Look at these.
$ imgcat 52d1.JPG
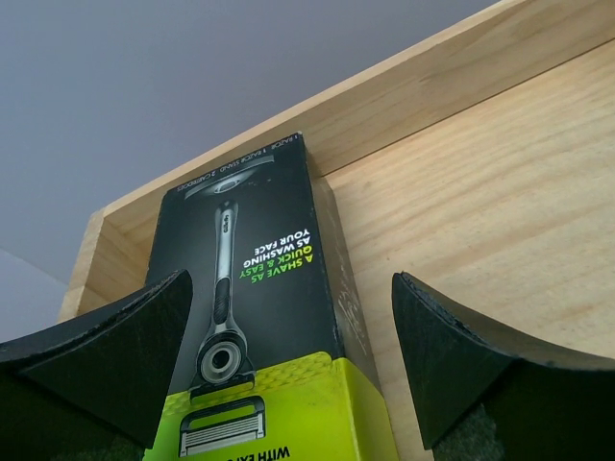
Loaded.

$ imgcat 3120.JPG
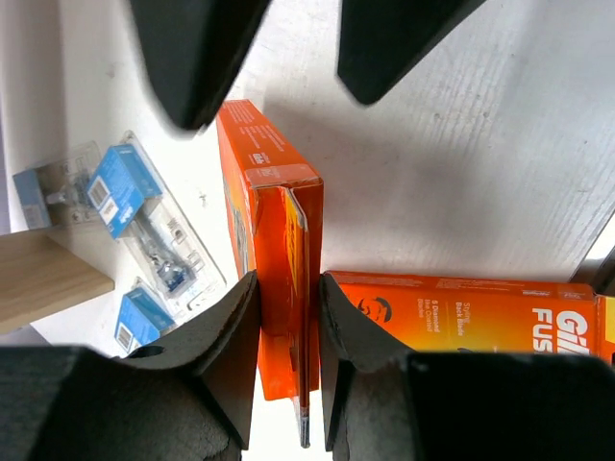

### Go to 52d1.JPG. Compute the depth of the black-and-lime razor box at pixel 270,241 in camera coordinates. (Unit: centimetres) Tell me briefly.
Maybe 18.3 cm.

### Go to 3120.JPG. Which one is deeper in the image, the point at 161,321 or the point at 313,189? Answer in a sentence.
The point at 161,321 is deeper.

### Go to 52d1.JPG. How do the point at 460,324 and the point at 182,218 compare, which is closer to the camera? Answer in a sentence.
That's the point at 460,324.

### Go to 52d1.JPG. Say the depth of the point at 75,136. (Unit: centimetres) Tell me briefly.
Roughly 35.8 cm.

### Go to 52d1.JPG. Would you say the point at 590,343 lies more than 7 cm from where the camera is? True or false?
true

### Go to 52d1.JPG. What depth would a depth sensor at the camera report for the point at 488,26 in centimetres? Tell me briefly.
Roughly 22.0 cm from the viewpoint.

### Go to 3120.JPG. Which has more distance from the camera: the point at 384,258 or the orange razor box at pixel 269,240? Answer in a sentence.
It would be the point at 384,258.

